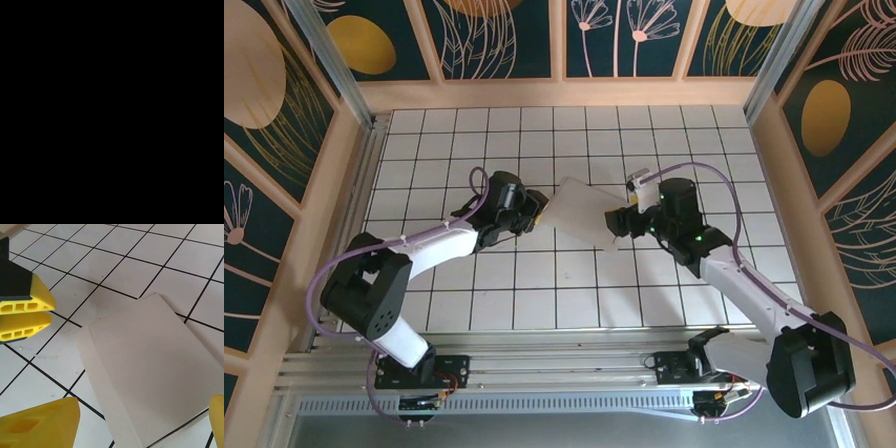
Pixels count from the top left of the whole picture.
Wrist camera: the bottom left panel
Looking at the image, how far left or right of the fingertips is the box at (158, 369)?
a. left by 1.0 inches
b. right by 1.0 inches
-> b
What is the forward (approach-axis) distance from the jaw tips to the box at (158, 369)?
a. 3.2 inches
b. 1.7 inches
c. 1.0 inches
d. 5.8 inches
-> d
